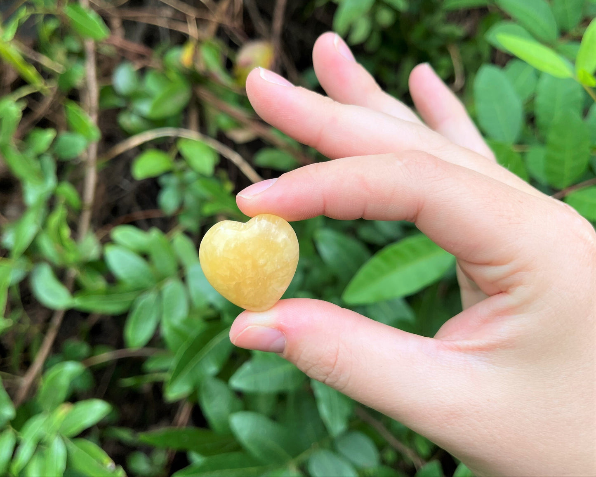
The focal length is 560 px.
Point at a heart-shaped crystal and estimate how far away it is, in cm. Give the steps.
Location: (251, 260)
Edges: (201, 263), (297, 256)
Apparent size = sqrt((297 - 201)^2 + (263 - 256)^2) = 96 px
True size ≈ 2.6 cm
Depth = focal length * true size / apparent size = 560 * 2.6 / 96 = 15.2 cm
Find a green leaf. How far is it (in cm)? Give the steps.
Location: (398, 270)
Edges: (342, 297), (446, 251)
Apparent size = sqrt((446 - 342)^2 + (297 - 251)^2) = 114 px
True size ≈ 3.6 cm
Depth = focal length * true size / apparent size = 560 * 3.6 / 114 = 17.7 cm
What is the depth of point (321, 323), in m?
0.145
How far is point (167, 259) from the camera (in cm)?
20.6
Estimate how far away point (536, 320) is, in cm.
13.7
